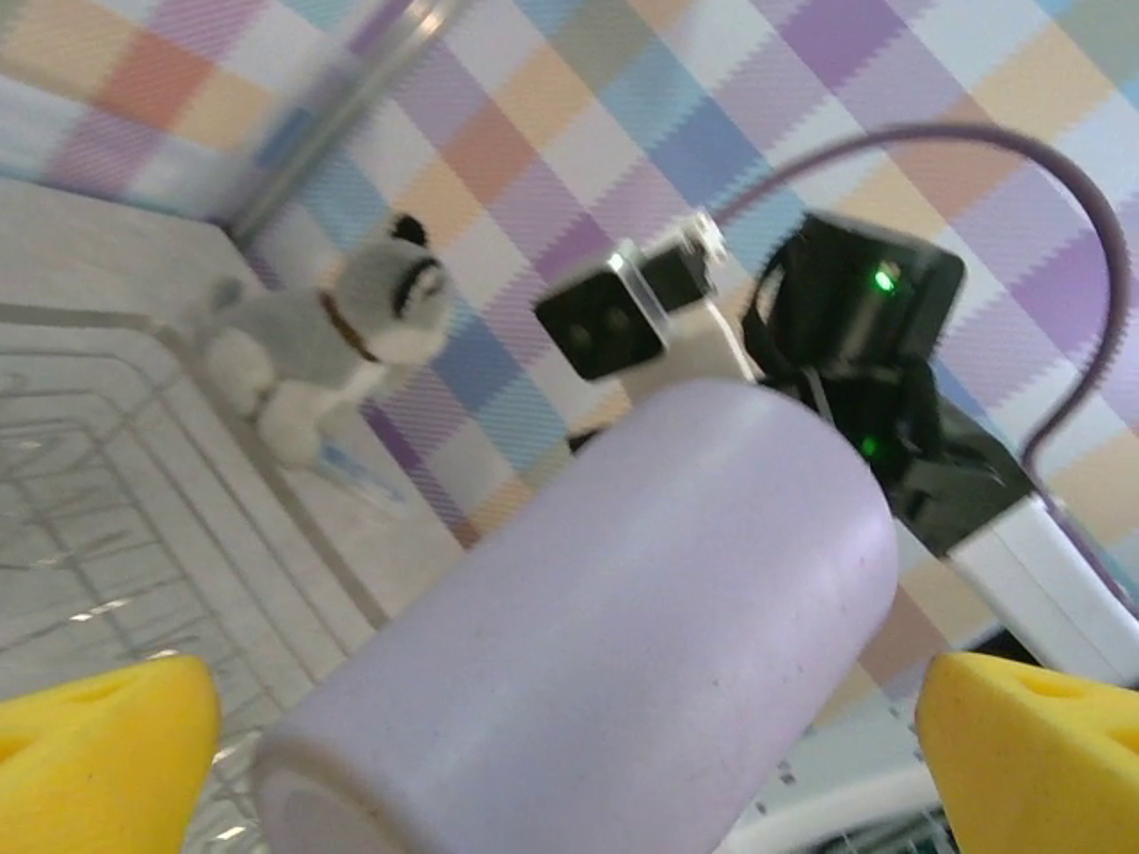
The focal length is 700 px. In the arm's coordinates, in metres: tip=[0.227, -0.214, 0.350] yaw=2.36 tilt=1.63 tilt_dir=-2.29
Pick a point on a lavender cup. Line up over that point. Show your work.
Lavender cup: at (605, 625)
Where the gripper would land: (483, 756)
Gap right in the picture ≈ 0.009 m
Gap up in the picture ≈ 0.023 m
Picture right, in the arm's axes = (cos(yaw), sin(yaw)) = (cos(2.36), sin(2.36)) = (-0.710, 0.704)
Picture up, in the arm's axes = (-sin(yaw), cos(yaw)) = (-0.704, -0.710)
Move = gap right × picture right + gap up × picture up = 0.009 × (-0.710, 0.704) + 0.023 × (-0.704, -0.710) = (-0.023, -0.010) m
New position = tip + move = (0.227, -0.214) + (-0.023, -0.010) = (0.204, -0.224) m
Distance to move = √((-0.023)² + (-0.010)²) = 0.025 m
Lined up already (within 0.02 m)? 0.025 ≥ 0.02, so no
